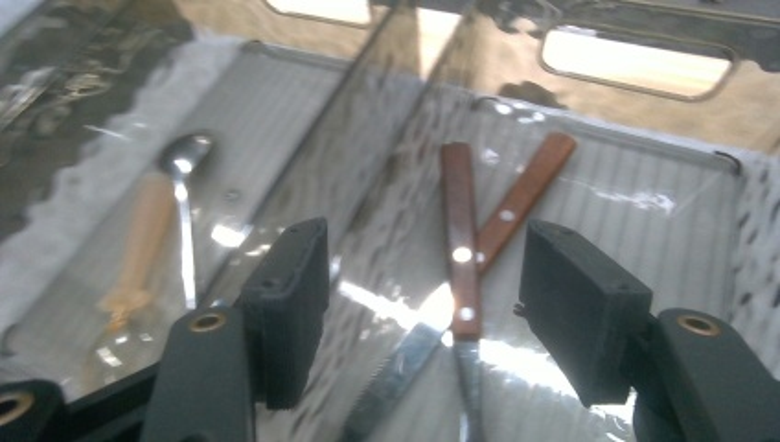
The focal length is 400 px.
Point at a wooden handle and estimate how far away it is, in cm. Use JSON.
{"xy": [457, 151], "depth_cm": 20.5}
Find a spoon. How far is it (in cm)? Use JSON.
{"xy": [184, 151], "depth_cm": 24.4}
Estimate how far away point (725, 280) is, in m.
0.187
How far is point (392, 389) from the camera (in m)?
0.180
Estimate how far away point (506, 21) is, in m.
0.209
